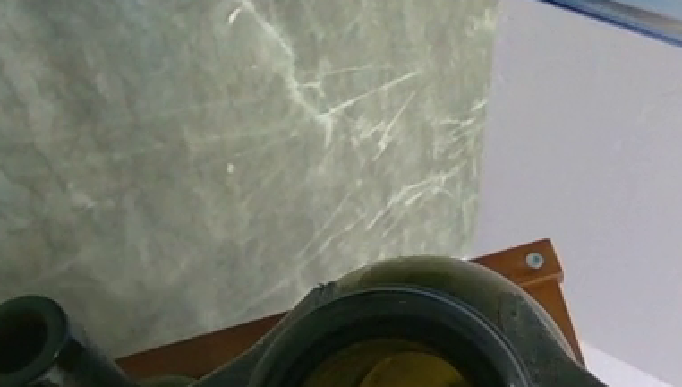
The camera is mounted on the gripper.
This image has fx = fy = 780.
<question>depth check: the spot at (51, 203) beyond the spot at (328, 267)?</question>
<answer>No.</answer>
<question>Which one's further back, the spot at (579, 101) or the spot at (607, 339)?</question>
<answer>The spot at (607, 339).</answer>
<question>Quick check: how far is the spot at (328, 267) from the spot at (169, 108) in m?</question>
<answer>0.197 m.</answer>
